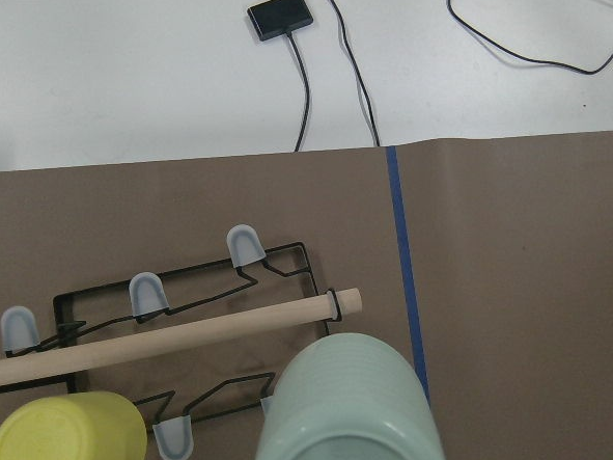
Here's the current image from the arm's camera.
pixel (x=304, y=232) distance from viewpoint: 46.6 centimeters
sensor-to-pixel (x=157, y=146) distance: 57.7 centimeters
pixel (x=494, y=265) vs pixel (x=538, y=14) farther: pixel (x=538, y=14)
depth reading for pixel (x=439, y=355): 44.8 centimeters
